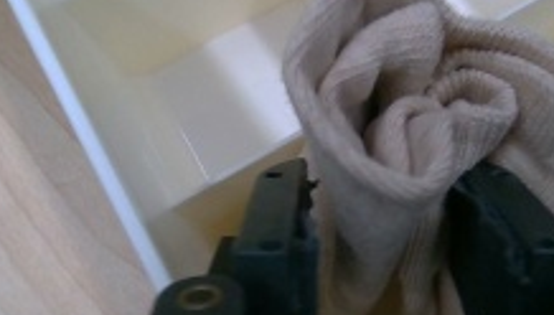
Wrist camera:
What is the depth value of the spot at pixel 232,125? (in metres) 0.172 metres
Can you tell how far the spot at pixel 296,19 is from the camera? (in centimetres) 18.0 centimetres
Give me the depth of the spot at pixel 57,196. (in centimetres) 17.2 centimetres
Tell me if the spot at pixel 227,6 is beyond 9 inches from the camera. nope
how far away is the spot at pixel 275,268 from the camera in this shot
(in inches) 2.8 inches
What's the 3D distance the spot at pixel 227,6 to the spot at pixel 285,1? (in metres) 0.022 metres
